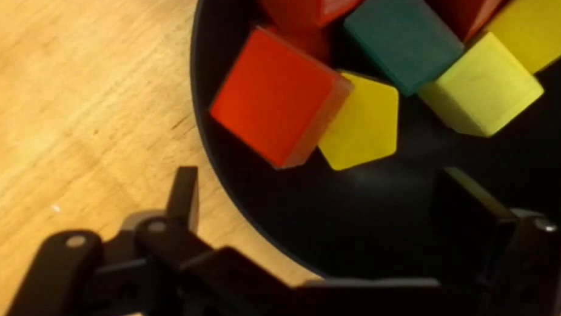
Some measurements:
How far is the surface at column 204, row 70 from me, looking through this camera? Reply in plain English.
Maybe 16.3 cm.
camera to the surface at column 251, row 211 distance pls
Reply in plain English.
Close to 17.4 cm.
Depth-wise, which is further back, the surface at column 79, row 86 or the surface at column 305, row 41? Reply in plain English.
It would be the surface at column 79, row 86.
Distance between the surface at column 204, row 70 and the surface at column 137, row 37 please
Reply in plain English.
They're about 7.8 cm apart.
